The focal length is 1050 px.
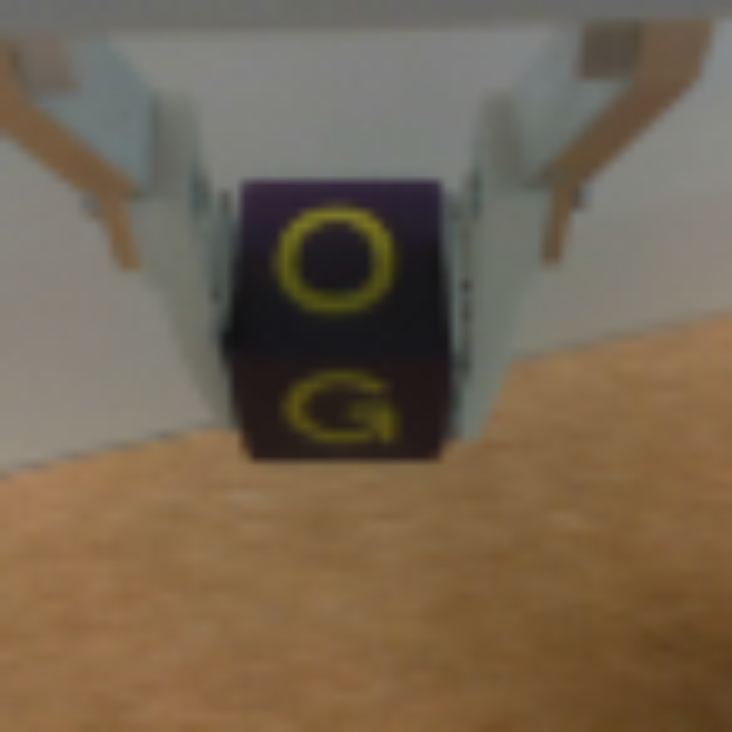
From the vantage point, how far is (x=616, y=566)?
0.352m

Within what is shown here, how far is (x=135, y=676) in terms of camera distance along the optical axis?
1.149 ft

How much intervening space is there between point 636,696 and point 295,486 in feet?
0.449

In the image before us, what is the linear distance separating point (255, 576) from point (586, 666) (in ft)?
0.376

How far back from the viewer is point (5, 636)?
36.4 centimetres

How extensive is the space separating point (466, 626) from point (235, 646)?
7.7 centimetres

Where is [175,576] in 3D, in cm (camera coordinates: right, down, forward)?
(-6.6, 7.4, 36.9)

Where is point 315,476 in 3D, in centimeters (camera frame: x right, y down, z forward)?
(-1.8, 4.1, 38.6)

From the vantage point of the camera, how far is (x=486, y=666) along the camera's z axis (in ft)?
1.108

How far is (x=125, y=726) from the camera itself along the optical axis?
0.341 m

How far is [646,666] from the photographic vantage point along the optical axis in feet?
1.088

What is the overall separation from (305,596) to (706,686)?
0.432 feet

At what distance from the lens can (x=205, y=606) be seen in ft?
1.186

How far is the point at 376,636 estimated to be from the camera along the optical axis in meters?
0.348
